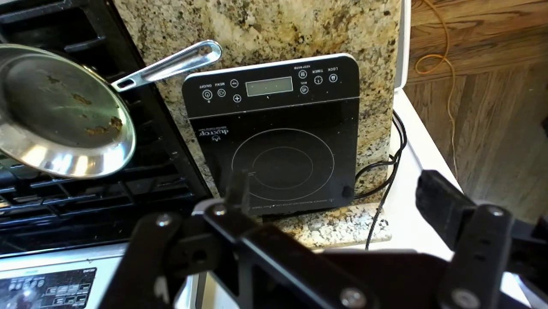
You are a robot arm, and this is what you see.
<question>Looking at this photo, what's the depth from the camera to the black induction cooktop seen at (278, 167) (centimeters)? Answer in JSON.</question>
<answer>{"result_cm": 62.7}</answer>
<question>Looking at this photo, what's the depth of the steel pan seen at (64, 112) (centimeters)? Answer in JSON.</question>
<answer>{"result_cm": 55.0}</answer>
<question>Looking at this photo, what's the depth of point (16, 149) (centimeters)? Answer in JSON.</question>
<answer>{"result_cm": 55.2}</answer>
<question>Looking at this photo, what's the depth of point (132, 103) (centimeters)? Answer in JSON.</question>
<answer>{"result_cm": 55.0}</answer>
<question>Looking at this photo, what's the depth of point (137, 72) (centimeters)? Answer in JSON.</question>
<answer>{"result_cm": 43.6}</answer>
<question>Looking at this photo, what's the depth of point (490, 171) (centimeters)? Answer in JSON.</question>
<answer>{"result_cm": 214.6}</answer>
